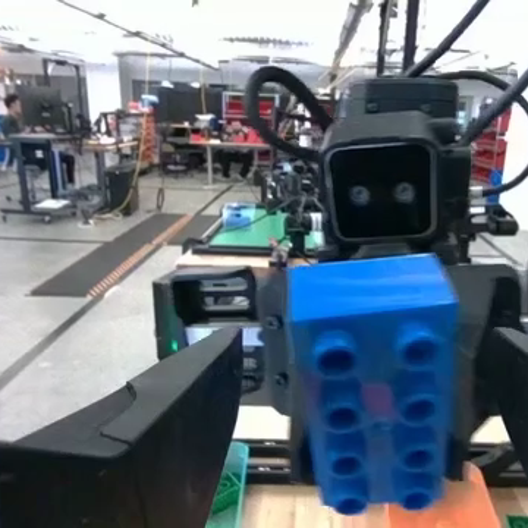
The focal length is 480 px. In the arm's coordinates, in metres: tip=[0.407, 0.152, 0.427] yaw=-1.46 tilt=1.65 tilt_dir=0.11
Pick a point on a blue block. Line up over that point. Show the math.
Blue block: at (370, 373)
Where the gripper would land: (375, 380)
Offset right in the image ≈ -0.003 m
Offset up in the image ≈ -0.005 m
Image right, in the arm's axes = (cos(yaw), sin(yaw)) = (cos(-1.46), sin(-1.46)) = (0.111, -0.994)
Image up, in the arm's axes = (-sin(yaw), cos(yaw)) = (0.994, 0.111)
Move = offset right × image right + offset up × image up = -0.003 × (0.111, -0.994) + (-0.005) × (0.994, 0.111) = (-0.005, 0.002) m
Target = tip + move = (0.407, 0.152) + (-0.005, 0.002) = (0.402, 0.154) m
Length of the move = √((-0.005)² + 0.002²) = 0.005 m
Lined up before moving (within 0.02 m)? 0.005 < 0.02, so yes
